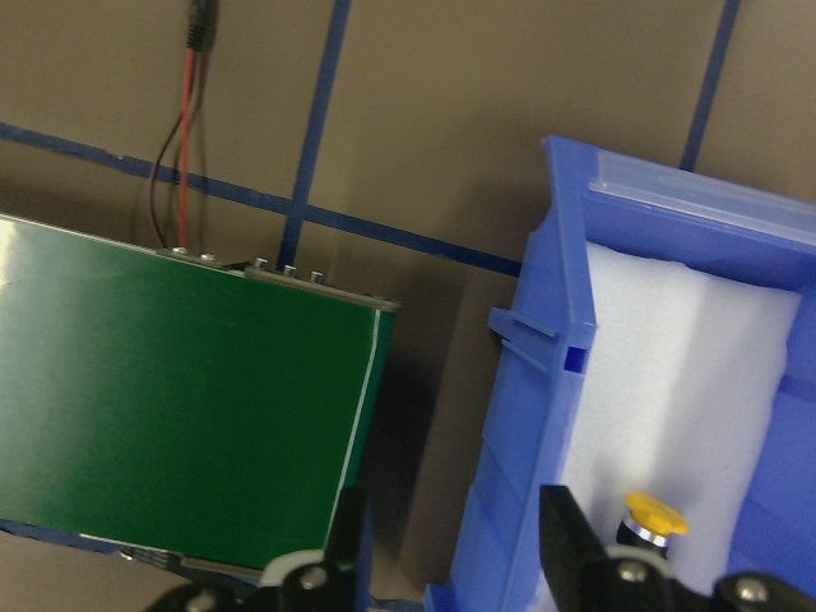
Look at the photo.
The forward offset of the yellow button seen at x=653, y=515 from the gripper's fingertips along the gripper's axis is 0.180 m.
The foam seen at x=686, y=366 lies ahead of the gripper tips, along the gripper axis, by 0.211 m.
Relative to the gripper, the yellow button seen at x=653, y=515 is on the right.
